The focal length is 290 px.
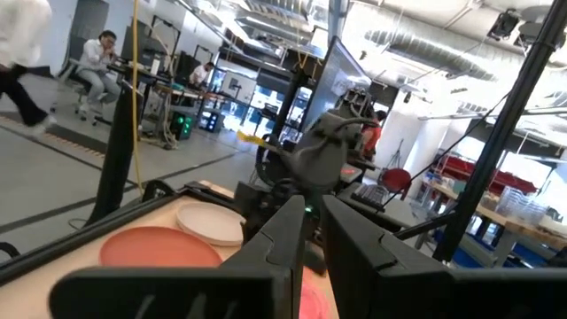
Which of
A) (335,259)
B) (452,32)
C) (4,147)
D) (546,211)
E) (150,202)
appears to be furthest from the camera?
(452,32)

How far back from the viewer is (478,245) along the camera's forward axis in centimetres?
237.5

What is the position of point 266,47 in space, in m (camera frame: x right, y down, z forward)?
(-0.381, -2.224, 5.548)

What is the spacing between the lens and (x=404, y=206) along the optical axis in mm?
1561

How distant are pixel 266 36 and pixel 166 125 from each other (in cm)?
245.4

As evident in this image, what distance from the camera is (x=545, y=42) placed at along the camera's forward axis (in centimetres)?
72.8

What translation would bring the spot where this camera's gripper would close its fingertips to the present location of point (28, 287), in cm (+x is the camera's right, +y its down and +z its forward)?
(-34.6, 14.4, 26.2)

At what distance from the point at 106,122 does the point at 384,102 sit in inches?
187.49

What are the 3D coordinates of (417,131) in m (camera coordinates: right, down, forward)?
(2.480, -0.577, 5.380)

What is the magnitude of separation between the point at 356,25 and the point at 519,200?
292.4cm

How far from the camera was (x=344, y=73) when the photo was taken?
1.537m

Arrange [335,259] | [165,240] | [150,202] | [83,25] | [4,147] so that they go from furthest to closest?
[83,25] > [4,147] > [150,202] > [165,240] > [335,259]

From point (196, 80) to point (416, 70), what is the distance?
3866 millimetres

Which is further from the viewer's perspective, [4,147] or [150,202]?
[4,147]

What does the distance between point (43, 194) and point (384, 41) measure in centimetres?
405.7

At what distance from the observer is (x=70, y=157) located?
9.394ft

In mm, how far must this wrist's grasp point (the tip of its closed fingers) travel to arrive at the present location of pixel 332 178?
242

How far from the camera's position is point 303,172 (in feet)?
1.114

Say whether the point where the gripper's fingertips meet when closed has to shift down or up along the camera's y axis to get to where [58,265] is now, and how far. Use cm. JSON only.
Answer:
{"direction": "down", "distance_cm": 13.4}

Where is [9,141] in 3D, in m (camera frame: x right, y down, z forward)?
(-2.650, -0.201, 2.723)

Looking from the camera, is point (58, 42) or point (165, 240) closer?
point (165, 240)

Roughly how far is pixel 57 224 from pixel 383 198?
202.3 centimetres

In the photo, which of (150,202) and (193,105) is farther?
(193,105)

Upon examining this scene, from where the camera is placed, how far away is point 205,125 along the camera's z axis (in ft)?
19.173

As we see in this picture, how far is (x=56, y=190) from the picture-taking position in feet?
7.249

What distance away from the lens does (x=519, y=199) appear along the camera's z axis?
2208 mm

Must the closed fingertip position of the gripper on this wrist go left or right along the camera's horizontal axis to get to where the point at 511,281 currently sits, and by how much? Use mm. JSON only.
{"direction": "right", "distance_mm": 17}
